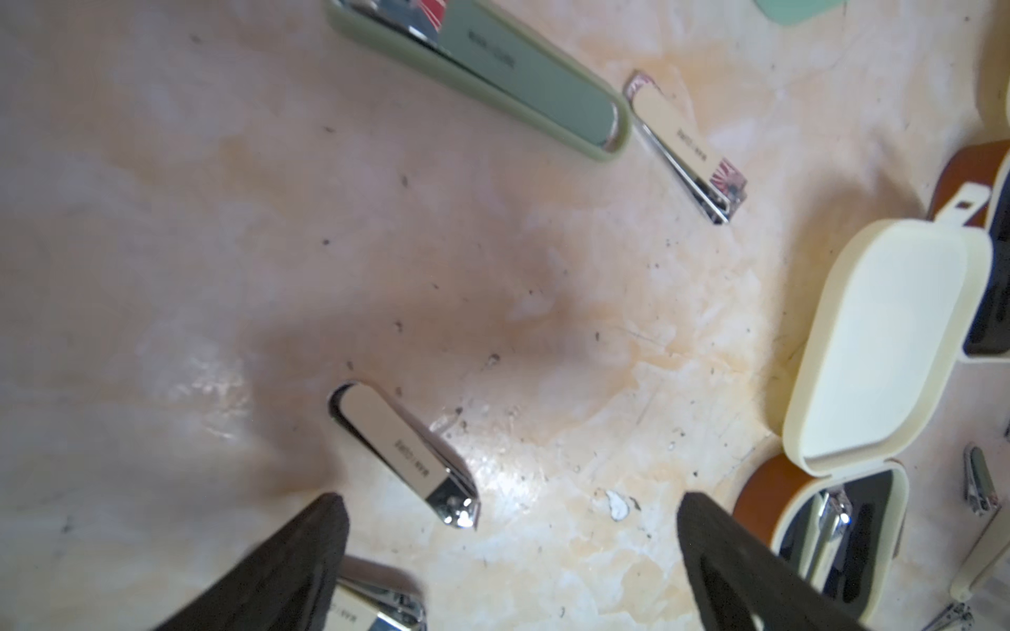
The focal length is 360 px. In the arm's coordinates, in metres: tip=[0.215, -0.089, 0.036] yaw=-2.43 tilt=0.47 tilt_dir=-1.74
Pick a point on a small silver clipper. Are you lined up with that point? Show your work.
Small silver clipper: at (404, 454)
Where the gripper would land: (481, 460)
Error right in the image ≈ -0.025 m
Error up in the image ≈ 0.011 m
Image right, in the arm's axes = (cos(yaw), sin(yaw)) = (cos(-2.43), sin(-2.43)) = (-0.757, -0.653)
Image up, in the arm's axes = (-sin(yaw), cos(yaw)) = (0.653, -0.757)
Move = error right × image right + error up × image up = -0.025 × (-0.757, -0.653) + 0.011 × (0.653, -0.757) = (0.026, 0.008) m
Goal = tip + move = (0.215, -0.089) + (0.026, 0.008) = (0.241, -0.081) m
Distance to move = √(0.026² + 0.008²) = 0.027 m
Lined up (within 0.02 m)? 0.027 ≥ 0.02, so no
